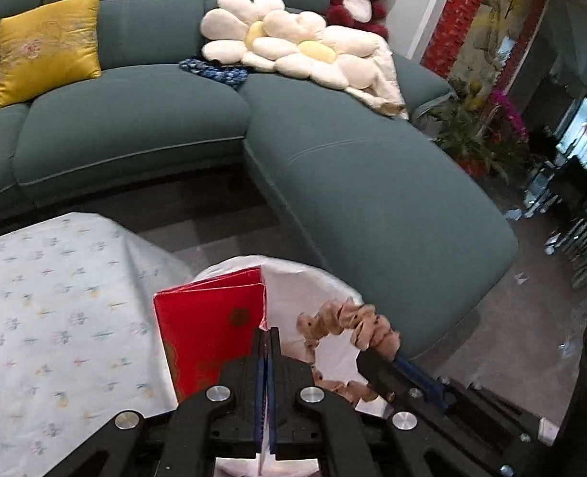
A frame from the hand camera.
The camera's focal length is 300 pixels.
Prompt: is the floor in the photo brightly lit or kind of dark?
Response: kind of dark

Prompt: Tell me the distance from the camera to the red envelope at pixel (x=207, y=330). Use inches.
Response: about 4.9 inches

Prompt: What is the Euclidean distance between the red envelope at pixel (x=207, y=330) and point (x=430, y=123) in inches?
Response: about 73.6 inches

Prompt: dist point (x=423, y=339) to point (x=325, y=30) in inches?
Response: about 51.6 inches

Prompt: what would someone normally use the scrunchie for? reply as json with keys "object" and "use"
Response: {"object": "scrunchie", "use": "tying back hair"}

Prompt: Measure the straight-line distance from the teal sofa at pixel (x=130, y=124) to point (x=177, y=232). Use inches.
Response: about 15.8 inches

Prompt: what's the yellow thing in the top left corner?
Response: a cushion

